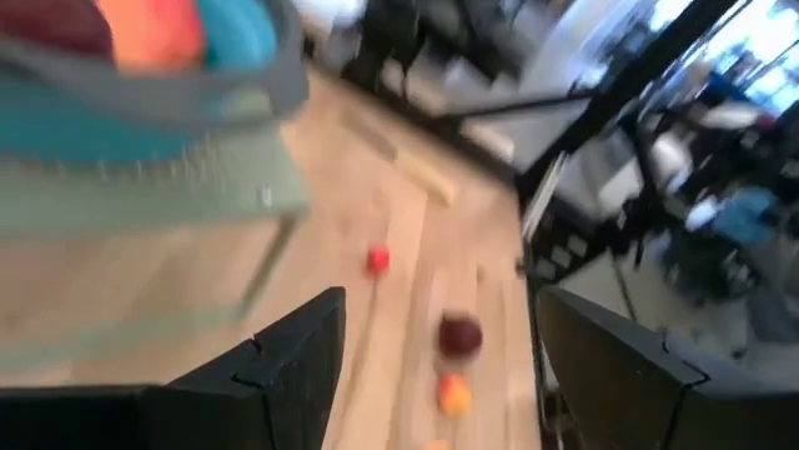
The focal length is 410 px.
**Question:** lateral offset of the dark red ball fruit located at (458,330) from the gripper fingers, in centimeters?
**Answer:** Relative to the jaws, the side-to-side position of the dark red ball fruit located at (458,330) is 4.9 cm right.

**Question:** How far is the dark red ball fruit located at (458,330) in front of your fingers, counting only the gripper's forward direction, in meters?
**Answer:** Looking down the gripper's axis, the fingertips are behind the dark red ball fruit located at (458,330) by 0.269 m.

